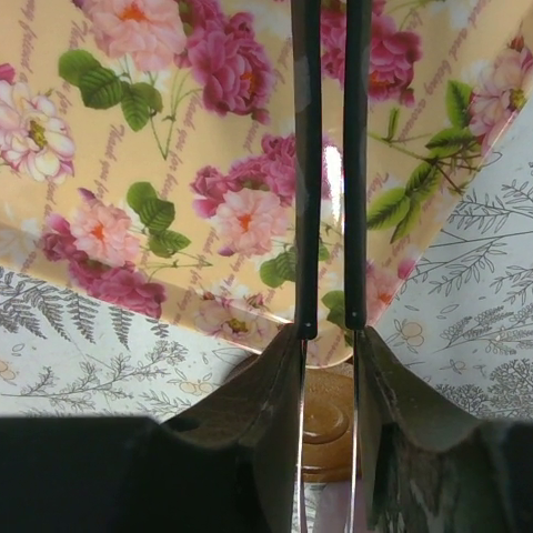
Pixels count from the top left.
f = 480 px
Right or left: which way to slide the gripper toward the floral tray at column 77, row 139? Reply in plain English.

In the photo, the floral tray at column 77, row 139 is found to the left of the gripper.

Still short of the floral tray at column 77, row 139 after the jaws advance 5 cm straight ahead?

Yes

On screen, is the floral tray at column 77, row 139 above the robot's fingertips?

Yes.

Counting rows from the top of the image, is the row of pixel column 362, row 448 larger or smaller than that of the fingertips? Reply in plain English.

The row number is larger for pixel column 362, row 448.

